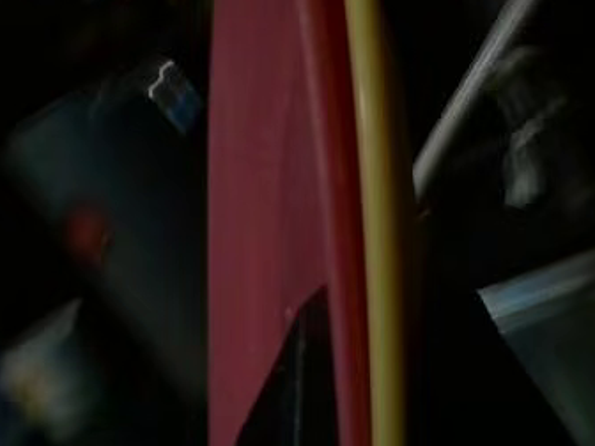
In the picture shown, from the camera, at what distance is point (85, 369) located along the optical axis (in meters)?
0.662

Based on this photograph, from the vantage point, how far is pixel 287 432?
71mm

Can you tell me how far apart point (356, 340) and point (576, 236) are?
1.483 feet

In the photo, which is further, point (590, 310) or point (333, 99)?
point (590, 310)

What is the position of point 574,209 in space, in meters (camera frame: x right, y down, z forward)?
(0.195, -0.010, 0.491)

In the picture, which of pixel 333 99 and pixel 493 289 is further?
pixel 493 289

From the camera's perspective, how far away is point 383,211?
0.062 meters

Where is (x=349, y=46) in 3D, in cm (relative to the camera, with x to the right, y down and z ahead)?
(0.5, -1.6, 6.3)

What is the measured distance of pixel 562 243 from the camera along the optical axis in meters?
0.481

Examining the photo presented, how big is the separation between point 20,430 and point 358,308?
68.7 centimetres

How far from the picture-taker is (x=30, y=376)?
644mm

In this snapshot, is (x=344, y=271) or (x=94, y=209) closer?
(x=344, y=271)

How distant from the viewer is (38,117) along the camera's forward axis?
48.4 cm

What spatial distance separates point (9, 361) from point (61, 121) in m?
0.269

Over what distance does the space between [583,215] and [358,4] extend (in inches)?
18.26

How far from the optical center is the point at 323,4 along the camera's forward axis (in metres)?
0.064

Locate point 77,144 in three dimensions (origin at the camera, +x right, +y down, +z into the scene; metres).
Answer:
(-0.148, -0.054, 0.484)

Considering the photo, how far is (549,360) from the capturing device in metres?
0.478

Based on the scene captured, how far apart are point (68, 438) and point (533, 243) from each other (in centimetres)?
42.5

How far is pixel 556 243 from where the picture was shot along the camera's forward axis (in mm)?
484

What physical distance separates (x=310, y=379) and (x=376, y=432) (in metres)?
0.011
